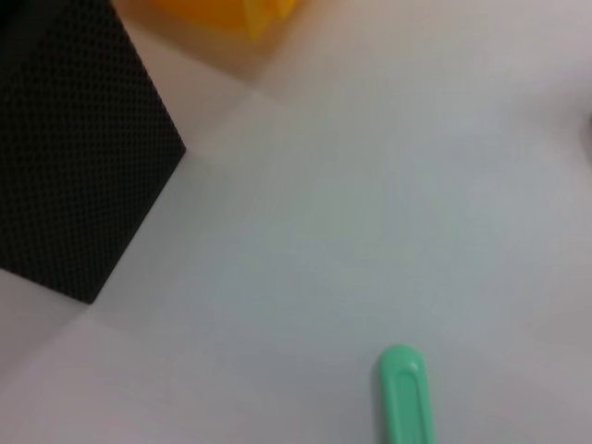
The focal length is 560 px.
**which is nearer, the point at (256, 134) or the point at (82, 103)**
the point at (82, 103)

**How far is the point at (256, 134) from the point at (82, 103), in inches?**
3.6 inches

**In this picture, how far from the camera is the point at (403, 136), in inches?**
8.9 inches

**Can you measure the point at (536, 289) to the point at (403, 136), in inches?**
3.0 inches

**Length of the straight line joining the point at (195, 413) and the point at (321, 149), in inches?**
4.4 inches

